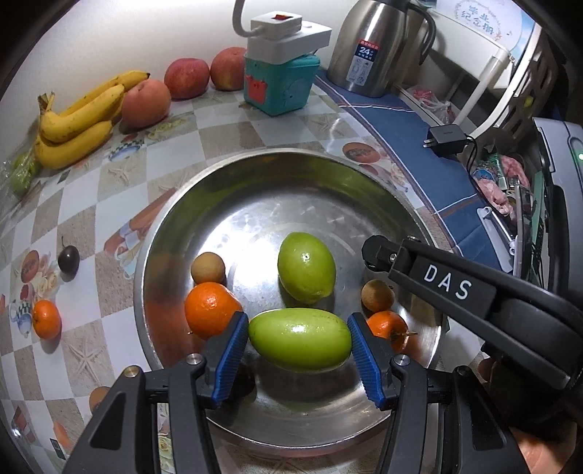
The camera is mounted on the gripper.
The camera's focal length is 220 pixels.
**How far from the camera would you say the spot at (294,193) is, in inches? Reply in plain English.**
Depth: 7.9 in.

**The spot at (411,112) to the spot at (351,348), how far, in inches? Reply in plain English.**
Somewhere around 19.1 in.

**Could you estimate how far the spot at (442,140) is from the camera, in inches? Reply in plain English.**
About 10.7 in.

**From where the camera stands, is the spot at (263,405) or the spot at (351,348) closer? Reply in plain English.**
The nearer one is the spot at (351,348).

